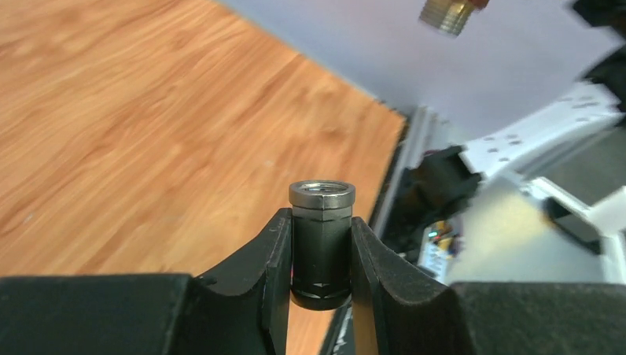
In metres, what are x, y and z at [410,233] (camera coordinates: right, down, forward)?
(0.158, 0.090, 0.541)

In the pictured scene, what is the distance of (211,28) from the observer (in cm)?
65.0

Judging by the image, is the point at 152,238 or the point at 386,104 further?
the point at 386,104

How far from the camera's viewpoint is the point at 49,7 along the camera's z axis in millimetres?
533

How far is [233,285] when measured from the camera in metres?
0.07

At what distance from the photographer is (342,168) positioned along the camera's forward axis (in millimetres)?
575

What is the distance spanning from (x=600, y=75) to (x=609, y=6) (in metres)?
0.25

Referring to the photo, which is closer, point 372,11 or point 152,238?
point 152,238

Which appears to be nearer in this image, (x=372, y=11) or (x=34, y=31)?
(x=34, y=31)

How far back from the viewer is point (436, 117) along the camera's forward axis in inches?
30.45

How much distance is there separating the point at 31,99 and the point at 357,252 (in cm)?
51.8

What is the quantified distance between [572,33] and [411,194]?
40.7cm

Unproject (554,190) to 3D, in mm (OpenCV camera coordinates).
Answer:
(569, 30, 775)

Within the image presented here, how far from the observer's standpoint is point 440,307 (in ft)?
0.13

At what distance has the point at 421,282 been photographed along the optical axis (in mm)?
77

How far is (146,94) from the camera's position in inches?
20.12

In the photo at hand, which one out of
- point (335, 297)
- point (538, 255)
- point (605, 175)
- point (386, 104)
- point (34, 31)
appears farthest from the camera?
point (605, 175)

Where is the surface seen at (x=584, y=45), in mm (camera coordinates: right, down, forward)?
(475, -231, 571)

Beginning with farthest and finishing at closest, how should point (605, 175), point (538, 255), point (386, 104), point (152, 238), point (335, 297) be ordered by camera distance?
point (605, 175) → point (386, 104) → point (538, 255) → point (152, 238) → point (335, 297)

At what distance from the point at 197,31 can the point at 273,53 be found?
0.14 metres

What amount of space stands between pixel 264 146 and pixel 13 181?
30.4cm

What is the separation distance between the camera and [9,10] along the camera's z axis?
503 millimetres

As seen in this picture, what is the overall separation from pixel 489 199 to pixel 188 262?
0.58m
